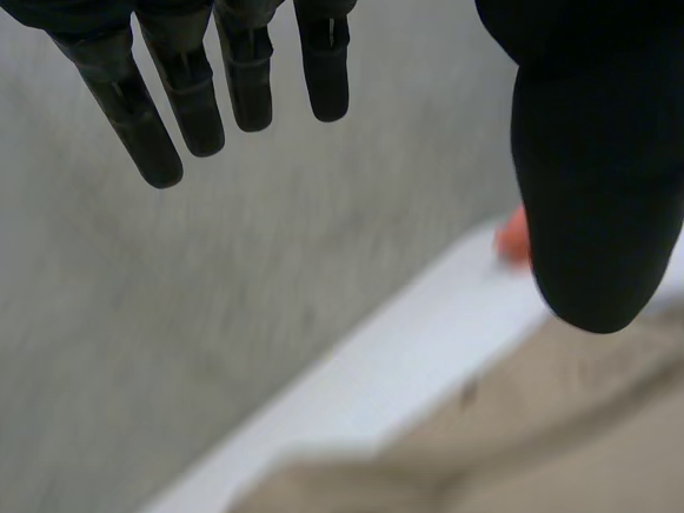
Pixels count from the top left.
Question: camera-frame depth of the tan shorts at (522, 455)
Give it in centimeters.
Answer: Looks like 33.7 centimeters.

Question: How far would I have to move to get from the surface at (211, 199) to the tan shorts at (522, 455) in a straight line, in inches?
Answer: About 22.3 inches.

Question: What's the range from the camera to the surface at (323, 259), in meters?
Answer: 0.813 meters from the camera.

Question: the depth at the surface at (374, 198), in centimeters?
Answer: Roughly 89.6 centimeters from the viewpoint.

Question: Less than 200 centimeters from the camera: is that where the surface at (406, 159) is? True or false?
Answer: true

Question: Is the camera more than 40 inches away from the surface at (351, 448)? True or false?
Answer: false

